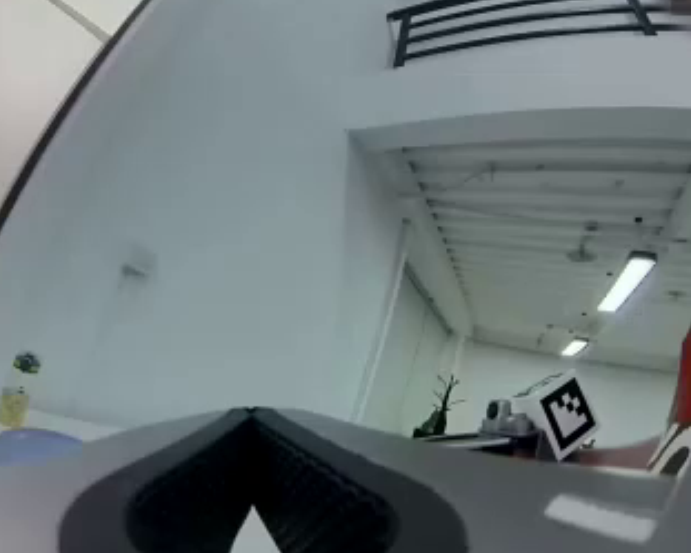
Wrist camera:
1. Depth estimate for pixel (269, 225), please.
4.4ft
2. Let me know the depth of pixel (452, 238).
10.9ft
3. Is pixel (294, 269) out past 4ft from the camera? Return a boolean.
true
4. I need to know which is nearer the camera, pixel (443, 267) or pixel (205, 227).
pixel (205, 227)
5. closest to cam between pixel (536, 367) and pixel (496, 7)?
pixel (496, 7)
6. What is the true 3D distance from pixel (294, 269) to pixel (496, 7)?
7.4ft
